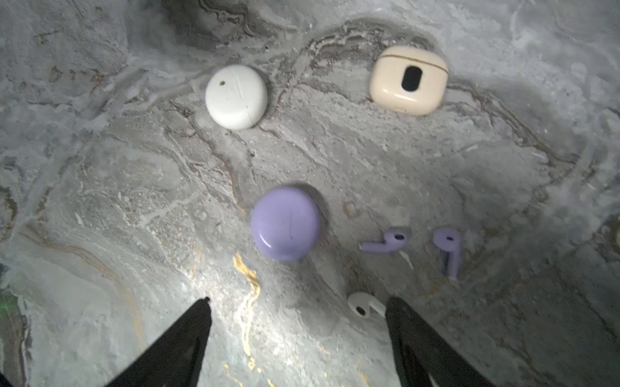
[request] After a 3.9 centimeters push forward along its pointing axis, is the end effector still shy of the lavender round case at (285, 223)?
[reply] Yes.
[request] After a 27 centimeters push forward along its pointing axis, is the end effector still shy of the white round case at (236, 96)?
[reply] No.
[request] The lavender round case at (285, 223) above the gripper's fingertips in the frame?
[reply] Yes.
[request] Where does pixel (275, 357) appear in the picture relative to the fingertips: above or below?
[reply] Below.
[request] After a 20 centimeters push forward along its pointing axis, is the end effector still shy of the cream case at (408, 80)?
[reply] No.
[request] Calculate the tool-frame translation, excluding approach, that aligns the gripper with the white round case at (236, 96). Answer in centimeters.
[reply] Left: 4.5 centimeters, then up: 7.2 centimeters.
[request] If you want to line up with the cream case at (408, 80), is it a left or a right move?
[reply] Right.
